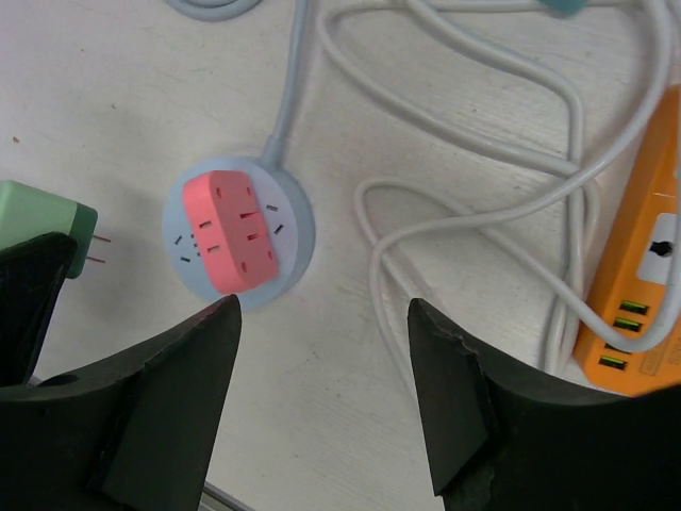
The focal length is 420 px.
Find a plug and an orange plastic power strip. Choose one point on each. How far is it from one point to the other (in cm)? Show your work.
Plug: pixel (228, 224), depth ≈ 21.2 cm
Orange plastic power strip: pixel (628, 290), depth ≈ 20.7 cm
Gap across the image ≈ 20.4 cm
Depth gap = 21.2 - 20.7 = 0.5 cm
Distance = sqrt(gap across the image^2 + depth gap^2) = sqrt(20.4^2 + 0.5^2) = 20.4 cm
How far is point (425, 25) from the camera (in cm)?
23.9
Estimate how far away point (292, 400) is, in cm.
31.3
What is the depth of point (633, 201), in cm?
21.0
